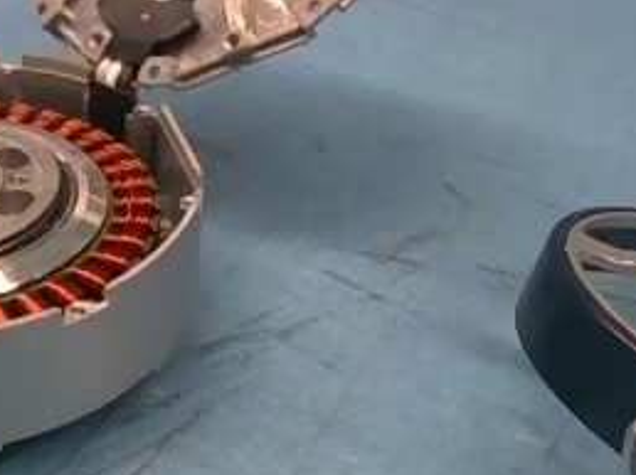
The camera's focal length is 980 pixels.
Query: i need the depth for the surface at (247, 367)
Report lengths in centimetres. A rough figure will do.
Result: Roughly 18 cm
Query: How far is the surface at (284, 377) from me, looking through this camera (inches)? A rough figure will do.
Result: Roughly 7 in
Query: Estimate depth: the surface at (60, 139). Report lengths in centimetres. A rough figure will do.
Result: Roughly 20 cm
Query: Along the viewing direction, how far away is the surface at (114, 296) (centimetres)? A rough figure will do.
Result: Roughly 15 cm
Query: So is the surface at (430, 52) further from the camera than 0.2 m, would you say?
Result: Yes
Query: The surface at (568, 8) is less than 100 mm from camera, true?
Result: No
